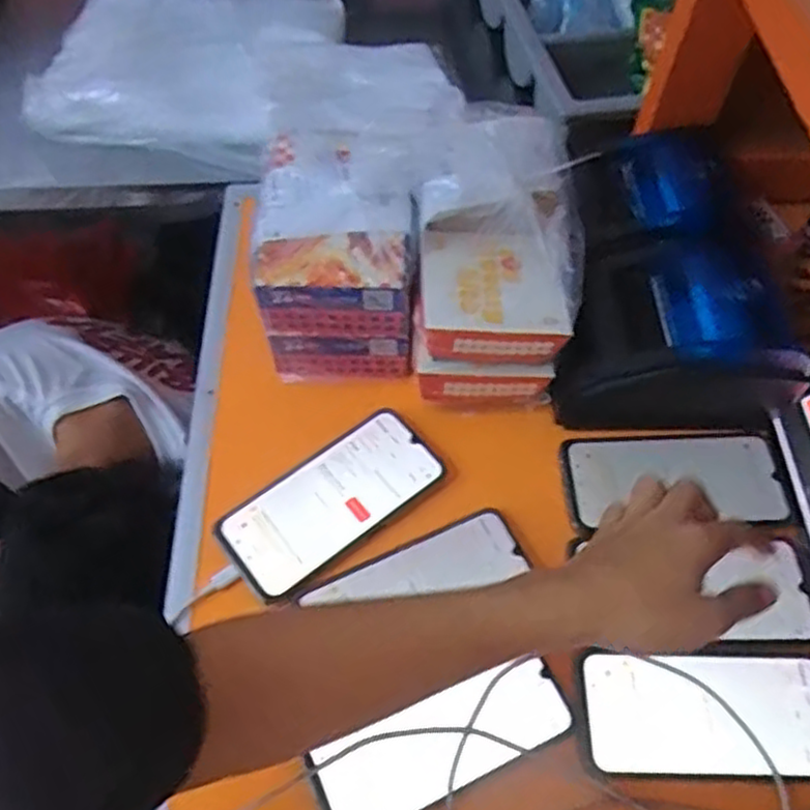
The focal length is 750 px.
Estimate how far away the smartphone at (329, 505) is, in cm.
56.6
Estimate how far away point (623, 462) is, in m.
0.574
